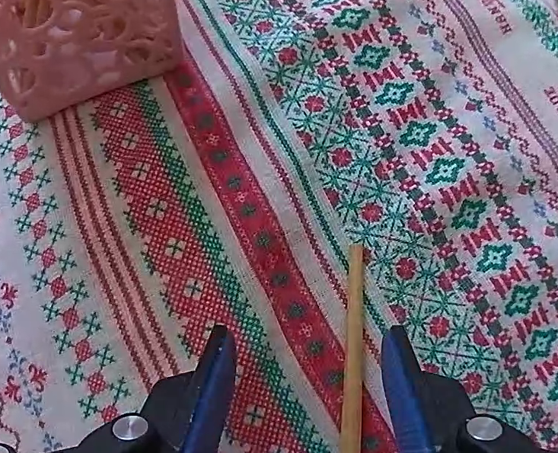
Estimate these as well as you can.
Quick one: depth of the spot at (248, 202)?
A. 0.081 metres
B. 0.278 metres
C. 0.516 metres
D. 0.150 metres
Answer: D.
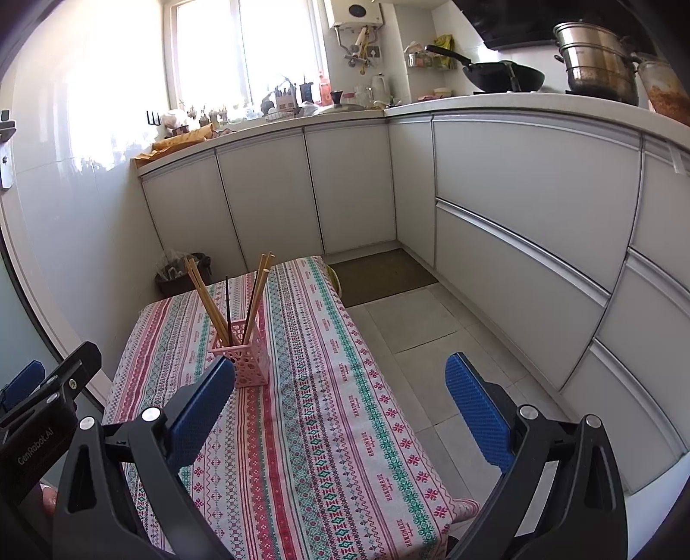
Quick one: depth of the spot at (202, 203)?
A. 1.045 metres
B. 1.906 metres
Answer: A.
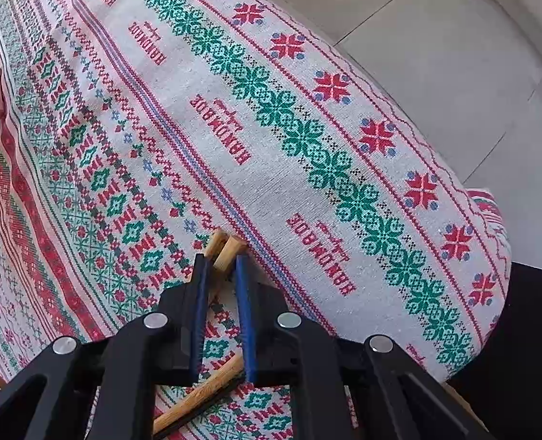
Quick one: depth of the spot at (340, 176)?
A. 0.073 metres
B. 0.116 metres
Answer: B.
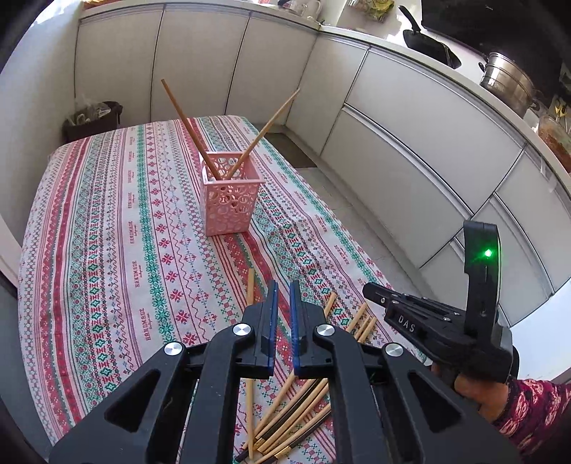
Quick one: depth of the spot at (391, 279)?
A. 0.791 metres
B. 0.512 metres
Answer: A.
